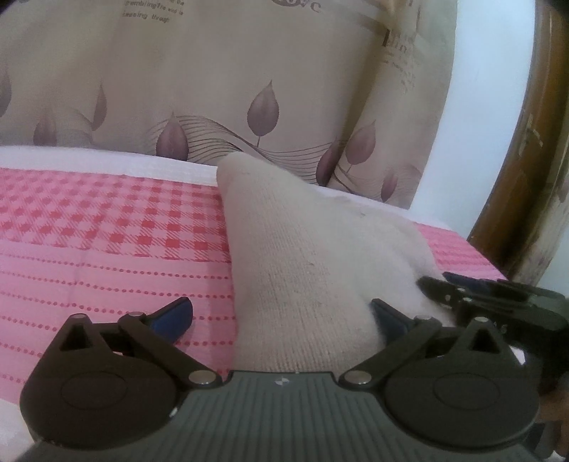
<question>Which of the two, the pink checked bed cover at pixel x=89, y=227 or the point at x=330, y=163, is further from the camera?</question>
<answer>Of the pink checked bed cover at pixel x=89, y=227 and the point at x=330, y=163, the one sitting further away is the point at x=330, y=163.</answer>
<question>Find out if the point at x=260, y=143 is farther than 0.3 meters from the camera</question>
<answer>yes</answer>
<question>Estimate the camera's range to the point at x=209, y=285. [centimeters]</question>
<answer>The point at x=209, y=285 sits 19 centimeters from the camera.</answer>
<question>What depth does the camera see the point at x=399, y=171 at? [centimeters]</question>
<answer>The z-distance from the camera to the point at x=399, y=171 is 53 centimeters.</answer>
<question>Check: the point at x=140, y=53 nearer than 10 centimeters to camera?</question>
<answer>no</answer>
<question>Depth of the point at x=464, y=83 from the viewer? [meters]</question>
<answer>Relative to the camera, the point at x=464, y=83 sits at a depth of 0.45 meters.</answer>
